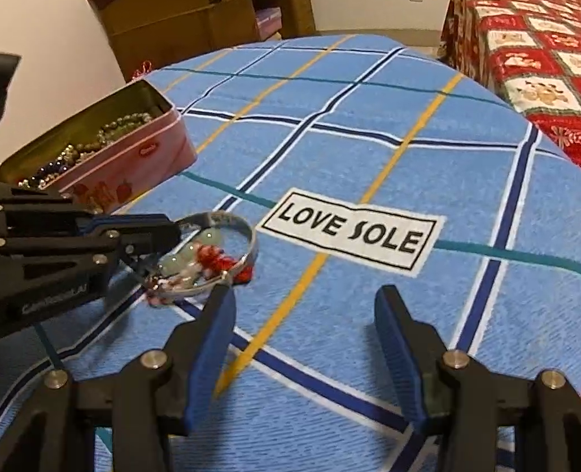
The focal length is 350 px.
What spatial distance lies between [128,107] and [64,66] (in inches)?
44.85

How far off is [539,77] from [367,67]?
0.20 metres

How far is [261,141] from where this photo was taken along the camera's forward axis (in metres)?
0.26

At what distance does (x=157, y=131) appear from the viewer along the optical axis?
0.769ft

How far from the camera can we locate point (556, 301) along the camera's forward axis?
105 mm

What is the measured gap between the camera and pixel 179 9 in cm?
103.1

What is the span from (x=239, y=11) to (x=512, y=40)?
1125 mm

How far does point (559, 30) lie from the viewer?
36.0 centimetres

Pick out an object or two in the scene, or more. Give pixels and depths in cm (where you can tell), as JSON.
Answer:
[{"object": "cluttered wooden cabinet", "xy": [198, 0], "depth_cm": 98.7}, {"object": "bangle", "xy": [226, 222]}]

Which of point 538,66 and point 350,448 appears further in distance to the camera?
point 538,66

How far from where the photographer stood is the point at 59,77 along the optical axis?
3.408 ft

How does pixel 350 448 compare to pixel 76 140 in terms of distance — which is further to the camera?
pixel 76 140

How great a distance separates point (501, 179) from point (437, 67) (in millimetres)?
187

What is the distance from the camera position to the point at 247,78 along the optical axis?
1.149ft

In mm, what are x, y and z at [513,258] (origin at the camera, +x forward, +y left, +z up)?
(125, -94, -12)

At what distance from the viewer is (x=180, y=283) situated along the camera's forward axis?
179 millimetres

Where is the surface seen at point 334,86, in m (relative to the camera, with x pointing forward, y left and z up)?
(0.291, -0.040, 0.134)
